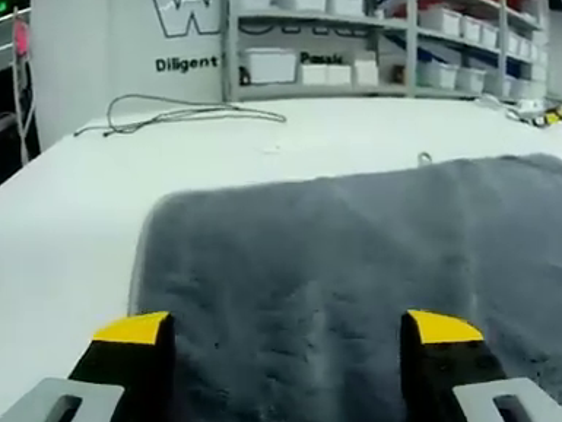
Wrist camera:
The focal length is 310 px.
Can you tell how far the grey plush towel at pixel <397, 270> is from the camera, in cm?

~20 centimeters

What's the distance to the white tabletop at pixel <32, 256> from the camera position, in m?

~0.21 meters

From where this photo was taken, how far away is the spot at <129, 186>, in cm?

~35 centimeters

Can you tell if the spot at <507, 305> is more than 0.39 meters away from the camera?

no

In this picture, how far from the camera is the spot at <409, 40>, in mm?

~2156 millimeters

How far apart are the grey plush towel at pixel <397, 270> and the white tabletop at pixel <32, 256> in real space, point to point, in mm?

~301 millimeters

